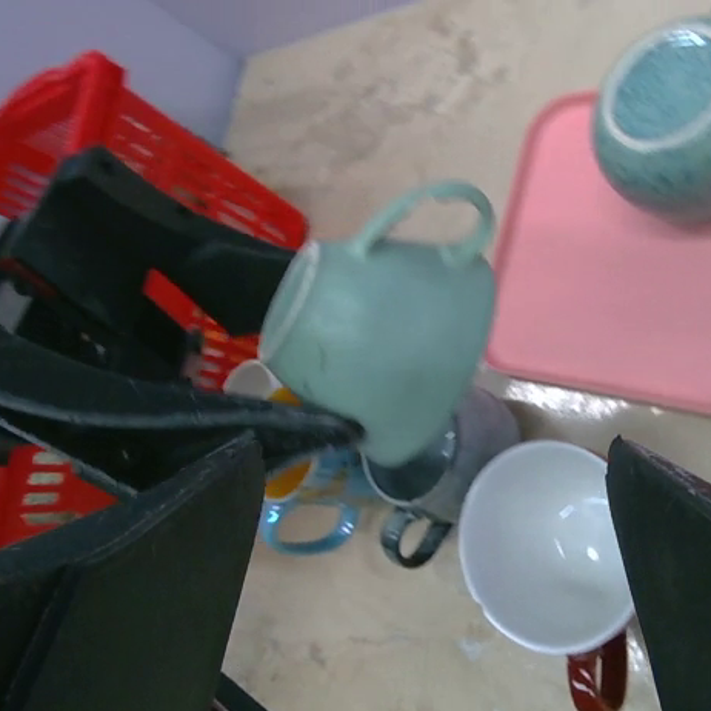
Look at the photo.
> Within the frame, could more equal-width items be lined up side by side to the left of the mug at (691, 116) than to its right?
yes
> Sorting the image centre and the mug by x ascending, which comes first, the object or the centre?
the centre
